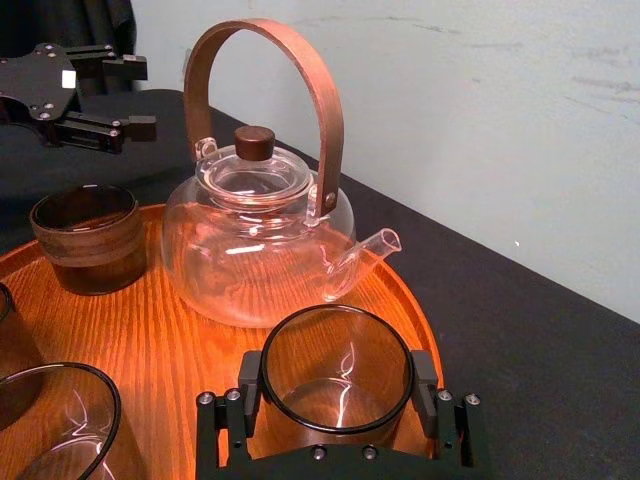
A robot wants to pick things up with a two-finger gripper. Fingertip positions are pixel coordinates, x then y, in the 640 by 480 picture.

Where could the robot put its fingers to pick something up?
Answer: [[25, 255], [155, 226]]

